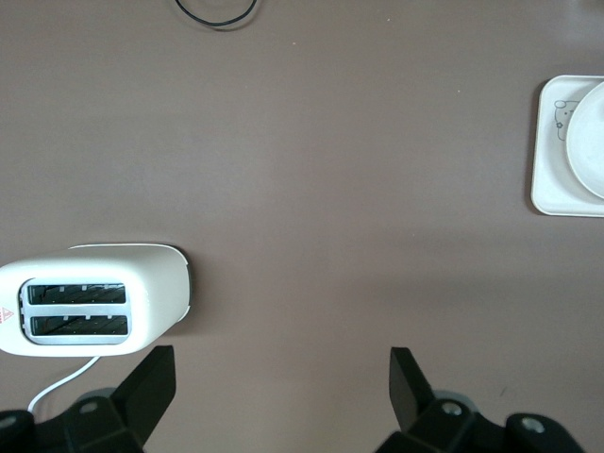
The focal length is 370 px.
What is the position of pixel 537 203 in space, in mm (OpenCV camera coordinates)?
(381, -44, 594)

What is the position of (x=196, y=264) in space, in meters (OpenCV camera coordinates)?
(-0.183, 0.058, 0.620)

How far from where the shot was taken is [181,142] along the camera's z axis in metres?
0.605

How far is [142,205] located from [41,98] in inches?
9.60

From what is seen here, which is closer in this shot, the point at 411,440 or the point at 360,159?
the point at 411,440

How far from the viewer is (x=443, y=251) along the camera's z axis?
23.99 inches

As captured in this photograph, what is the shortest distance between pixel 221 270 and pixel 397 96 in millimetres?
409

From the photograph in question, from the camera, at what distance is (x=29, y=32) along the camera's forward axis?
597mm

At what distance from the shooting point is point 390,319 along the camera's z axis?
0.619 m

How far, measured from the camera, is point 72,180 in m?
0.614

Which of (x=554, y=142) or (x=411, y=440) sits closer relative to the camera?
(x=411, y=440)

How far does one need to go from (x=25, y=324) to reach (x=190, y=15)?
1.704ft

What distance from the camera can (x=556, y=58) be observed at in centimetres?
58.3

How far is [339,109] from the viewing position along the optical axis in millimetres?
596

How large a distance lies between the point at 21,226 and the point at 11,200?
4.7 centimetres

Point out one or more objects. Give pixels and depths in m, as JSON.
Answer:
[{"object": "plate", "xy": [590, 142], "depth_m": 0.588}]

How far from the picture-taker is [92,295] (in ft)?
1.614
